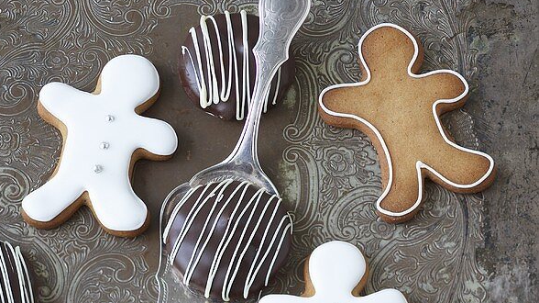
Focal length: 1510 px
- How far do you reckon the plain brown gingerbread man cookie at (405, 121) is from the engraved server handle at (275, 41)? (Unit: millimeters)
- 77 mm
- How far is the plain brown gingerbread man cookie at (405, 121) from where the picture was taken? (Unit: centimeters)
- 76.5 cm
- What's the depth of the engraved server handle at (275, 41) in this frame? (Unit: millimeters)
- 762 mm
